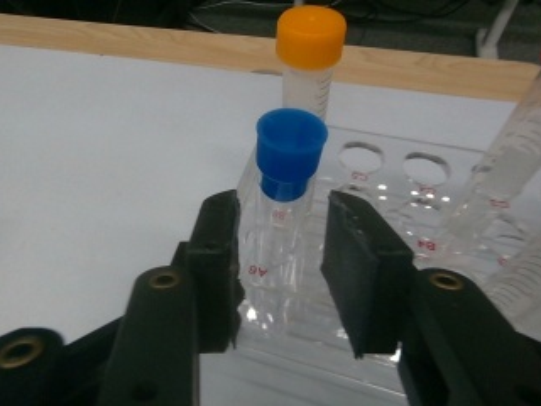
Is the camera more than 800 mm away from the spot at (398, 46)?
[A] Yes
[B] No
A
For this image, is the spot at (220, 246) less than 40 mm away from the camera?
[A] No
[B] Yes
A
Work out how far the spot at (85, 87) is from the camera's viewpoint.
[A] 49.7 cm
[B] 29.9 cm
B
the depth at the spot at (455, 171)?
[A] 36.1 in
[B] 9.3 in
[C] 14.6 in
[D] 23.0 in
B
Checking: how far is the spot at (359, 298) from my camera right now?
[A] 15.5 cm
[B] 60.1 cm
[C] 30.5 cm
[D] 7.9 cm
D
